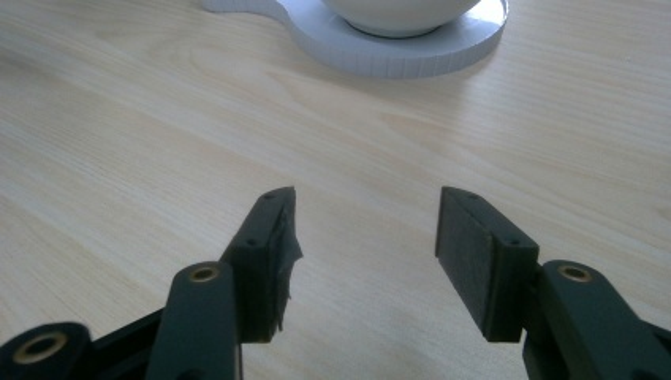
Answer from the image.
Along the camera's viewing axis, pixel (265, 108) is 21 cm out.
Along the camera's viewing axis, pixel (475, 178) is 18 cm out.
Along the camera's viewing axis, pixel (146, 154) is 19 cm out.
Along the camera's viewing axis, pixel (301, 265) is 15 cm out.
